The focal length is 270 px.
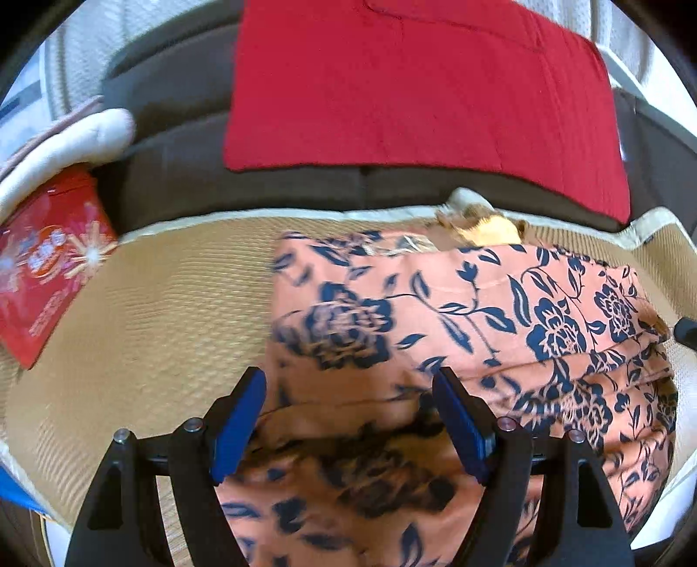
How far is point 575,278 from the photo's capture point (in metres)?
0.229

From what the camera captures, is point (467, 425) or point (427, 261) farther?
point (427, 261)

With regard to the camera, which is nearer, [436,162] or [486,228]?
[486,228]

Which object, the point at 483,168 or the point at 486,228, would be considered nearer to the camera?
the point at 486,228

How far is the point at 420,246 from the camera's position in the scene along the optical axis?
27.7cm

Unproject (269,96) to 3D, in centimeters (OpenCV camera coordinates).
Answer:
(-13.0, -32.9, 33.5)

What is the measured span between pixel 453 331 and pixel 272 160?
359 mm

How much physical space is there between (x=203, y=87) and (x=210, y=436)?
0.560 m

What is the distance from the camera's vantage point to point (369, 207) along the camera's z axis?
42.7cm

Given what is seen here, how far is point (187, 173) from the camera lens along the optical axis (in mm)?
370

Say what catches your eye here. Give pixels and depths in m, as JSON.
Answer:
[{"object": "floral garment", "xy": [458, 314], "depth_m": 0.216}, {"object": "woven mat", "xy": [152, 314], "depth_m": 0.237}]

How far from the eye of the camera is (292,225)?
34.1 centimetres

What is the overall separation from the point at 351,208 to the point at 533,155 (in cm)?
35.4

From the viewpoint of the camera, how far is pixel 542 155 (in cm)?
34.7

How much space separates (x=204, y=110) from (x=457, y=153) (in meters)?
0.453

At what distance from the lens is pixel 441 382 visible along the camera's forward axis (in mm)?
99

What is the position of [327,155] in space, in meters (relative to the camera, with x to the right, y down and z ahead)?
(-0.033, -0.219, 0.374)

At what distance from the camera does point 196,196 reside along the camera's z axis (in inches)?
15.36
